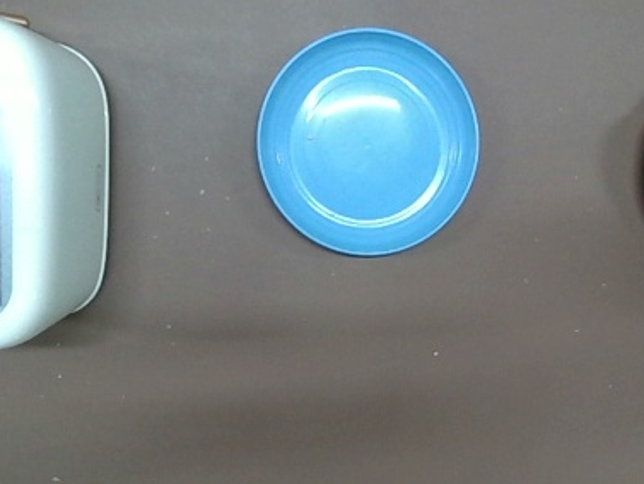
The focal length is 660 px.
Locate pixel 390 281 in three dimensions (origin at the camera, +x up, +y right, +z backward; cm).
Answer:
(-3.8, 6.6, -63.3)

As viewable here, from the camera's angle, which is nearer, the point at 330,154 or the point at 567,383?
the point at 330,154

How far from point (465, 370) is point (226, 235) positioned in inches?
10.58

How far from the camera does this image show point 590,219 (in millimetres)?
642

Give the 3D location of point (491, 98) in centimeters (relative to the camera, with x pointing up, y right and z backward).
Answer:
(13.5, 15.9, -62.1)

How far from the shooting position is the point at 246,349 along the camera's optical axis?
630 millimetres

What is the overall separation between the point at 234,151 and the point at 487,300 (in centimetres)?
28.0

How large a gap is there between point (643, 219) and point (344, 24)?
350mm

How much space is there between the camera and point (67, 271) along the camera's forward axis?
1.620 ft

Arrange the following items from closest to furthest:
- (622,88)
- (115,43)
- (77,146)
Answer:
1. (77,146)
2. (115,43)
3. (622,88)

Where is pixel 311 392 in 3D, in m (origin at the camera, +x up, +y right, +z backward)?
(-0.147, -0.009, -0.639)

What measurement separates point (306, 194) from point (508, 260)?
0.208m

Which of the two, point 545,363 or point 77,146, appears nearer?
point 77,146

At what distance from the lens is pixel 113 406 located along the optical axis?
62.6cm

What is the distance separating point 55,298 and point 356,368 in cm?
28.6

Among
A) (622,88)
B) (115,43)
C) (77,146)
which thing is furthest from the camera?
(622,88)

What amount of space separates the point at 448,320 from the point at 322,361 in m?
0.130

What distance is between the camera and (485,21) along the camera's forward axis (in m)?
0.612

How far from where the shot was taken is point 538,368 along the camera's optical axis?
0.655 m

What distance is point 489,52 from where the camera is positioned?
61.6 centimetres

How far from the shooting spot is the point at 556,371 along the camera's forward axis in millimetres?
657

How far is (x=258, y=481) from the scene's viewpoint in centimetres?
64.6

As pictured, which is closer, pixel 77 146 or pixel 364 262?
pixel 77 146
